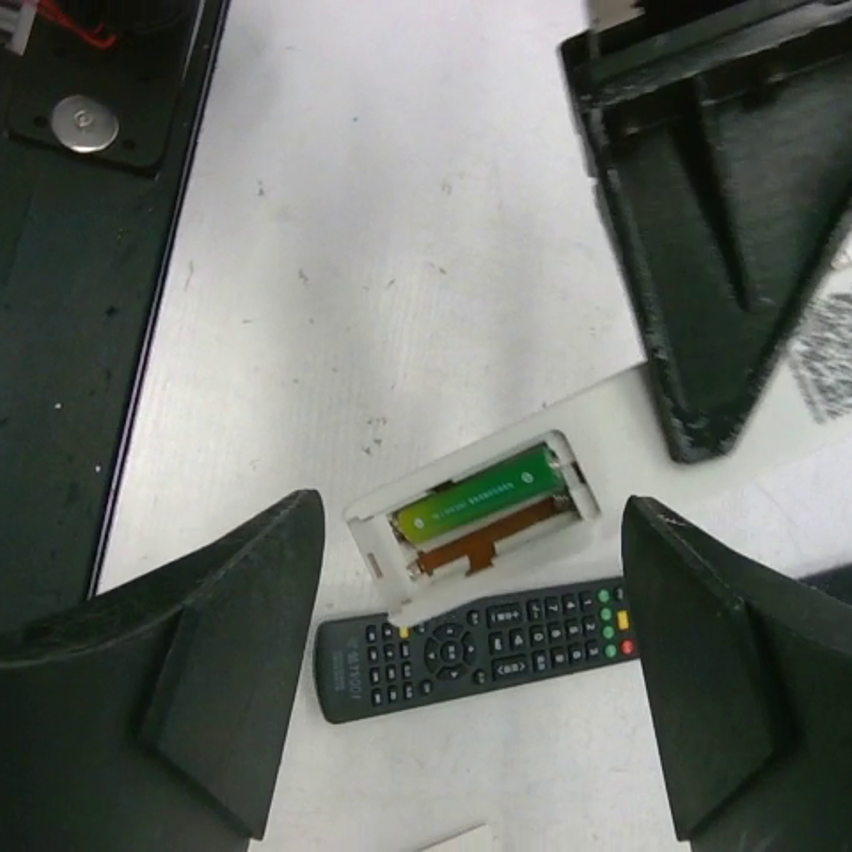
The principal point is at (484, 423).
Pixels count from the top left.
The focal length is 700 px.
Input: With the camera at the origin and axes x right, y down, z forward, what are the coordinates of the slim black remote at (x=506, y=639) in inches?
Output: 0.5, 4.4, 14.2
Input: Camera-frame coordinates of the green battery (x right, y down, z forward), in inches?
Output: 0.4, 0.5, 6.6
